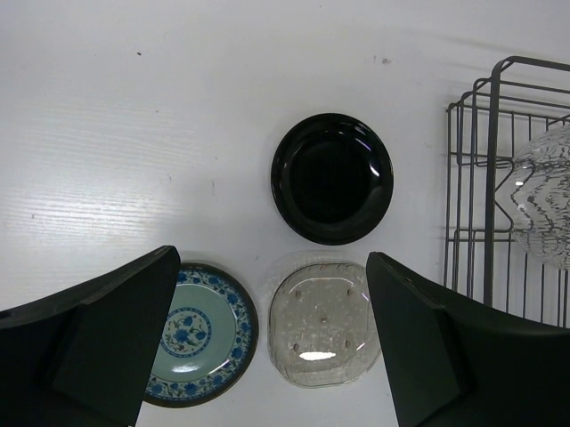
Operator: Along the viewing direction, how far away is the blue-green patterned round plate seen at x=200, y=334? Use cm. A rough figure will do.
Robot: 37 centimetres
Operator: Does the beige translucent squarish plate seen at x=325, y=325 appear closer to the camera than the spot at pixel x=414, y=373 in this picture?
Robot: no
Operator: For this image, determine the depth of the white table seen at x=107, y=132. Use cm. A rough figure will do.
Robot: 35 centimetres
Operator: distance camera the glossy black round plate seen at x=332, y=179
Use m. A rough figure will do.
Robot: 0.41 metres
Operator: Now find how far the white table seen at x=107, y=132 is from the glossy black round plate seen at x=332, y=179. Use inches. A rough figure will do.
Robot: 10 inches
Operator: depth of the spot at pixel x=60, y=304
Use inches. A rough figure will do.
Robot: 3 inches
